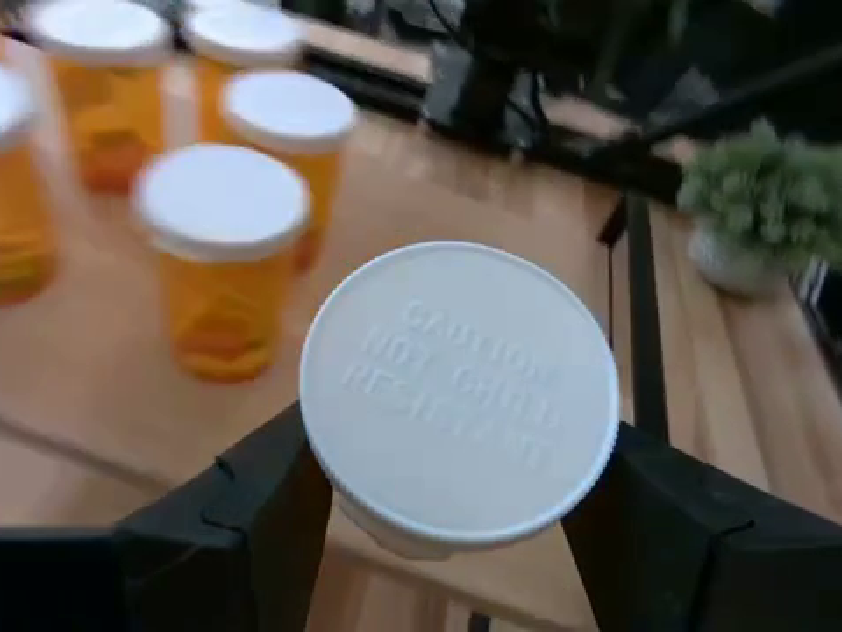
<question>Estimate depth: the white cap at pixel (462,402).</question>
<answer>That's 7.8 centimeters.</answer>
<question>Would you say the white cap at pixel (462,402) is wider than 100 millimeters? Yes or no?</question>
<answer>No</answer>
